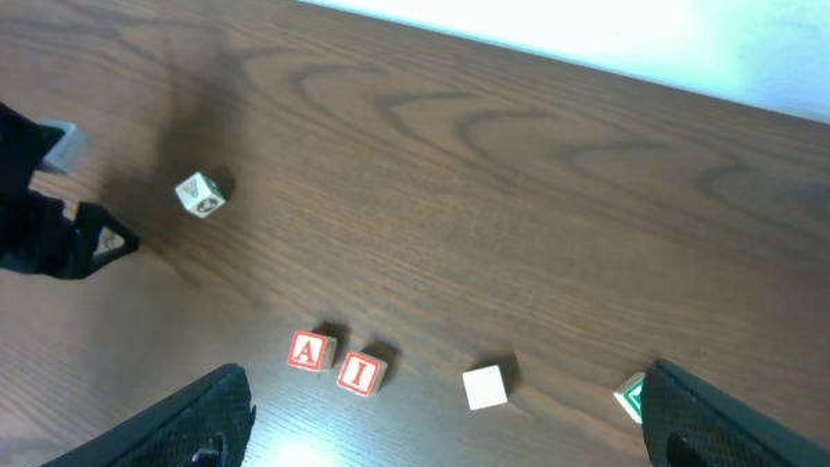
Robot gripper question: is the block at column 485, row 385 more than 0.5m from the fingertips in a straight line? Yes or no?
no
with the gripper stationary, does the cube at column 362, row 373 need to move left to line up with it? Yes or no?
no
